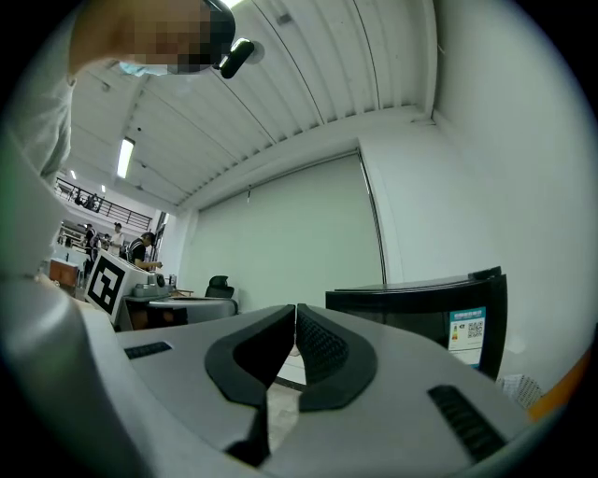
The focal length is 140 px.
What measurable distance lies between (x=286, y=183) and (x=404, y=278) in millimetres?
1781

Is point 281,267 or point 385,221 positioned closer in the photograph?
point 385,221

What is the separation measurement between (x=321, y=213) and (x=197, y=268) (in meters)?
2.618

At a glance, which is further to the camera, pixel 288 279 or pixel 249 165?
pixel 249 165

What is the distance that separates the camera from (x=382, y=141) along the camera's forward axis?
3.914 feet

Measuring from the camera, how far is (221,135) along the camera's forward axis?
1.628 metres

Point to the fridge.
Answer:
[421, 317]

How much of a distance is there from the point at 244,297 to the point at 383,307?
6.231ft

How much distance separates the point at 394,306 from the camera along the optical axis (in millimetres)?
226

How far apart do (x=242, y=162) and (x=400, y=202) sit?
237.1 centimetres

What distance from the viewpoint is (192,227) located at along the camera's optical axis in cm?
285.8

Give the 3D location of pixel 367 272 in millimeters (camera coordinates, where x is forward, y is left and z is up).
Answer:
(1193, -628, -330)

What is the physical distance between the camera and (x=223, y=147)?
1.822 metres

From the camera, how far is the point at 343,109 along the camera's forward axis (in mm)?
1311

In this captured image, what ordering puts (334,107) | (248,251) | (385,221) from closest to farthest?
(385,221)
(334,107)
(248,251)

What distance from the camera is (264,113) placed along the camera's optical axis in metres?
1.388

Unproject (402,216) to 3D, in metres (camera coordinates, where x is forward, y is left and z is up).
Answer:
(0.968, -0.822, 0.161)

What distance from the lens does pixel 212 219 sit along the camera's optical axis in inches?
102.78
